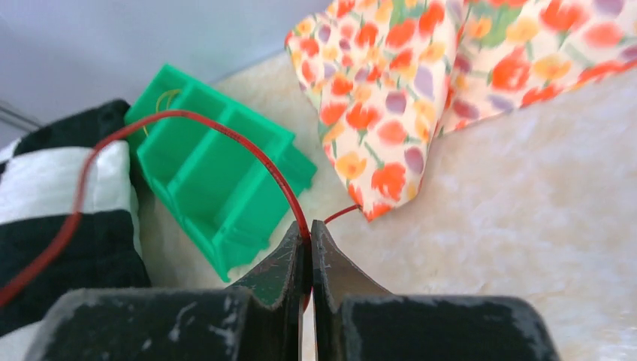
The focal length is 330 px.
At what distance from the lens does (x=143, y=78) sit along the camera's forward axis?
2.112ft

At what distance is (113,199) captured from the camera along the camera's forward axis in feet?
1.495

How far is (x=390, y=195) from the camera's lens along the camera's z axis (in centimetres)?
29.5

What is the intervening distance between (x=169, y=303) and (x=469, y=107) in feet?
1.175

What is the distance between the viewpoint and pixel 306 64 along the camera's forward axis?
0.465 m

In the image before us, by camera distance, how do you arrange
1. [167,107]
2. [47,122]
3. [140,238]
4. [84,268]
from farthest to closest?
[47,122] > [167,107] > [140,238] > [84,268]

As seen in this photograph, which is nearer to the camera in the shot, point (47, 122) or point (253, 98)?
point (253, 98)

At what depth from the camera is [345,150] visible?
32.4 cm

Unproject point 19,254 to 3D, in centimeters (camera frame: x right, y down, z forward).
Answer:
(-31.8, 7.6, 34.2)

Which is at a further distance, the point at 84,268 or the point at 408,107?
the point at 84,268

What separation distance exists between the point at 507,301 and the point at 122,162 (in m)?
0.566

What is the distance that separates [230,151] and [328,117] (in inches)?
5.43

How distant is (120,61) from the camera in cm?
60.6

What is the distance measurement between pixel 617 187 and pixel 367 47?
0.976 ft

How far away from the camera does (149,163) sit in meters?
0.482

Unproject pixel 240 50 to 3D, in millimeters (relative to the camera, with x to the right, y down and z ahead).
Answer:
(-141, -238, 585)

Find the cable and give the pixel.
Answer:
(225,131)

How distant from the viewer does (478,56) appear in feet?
1.146
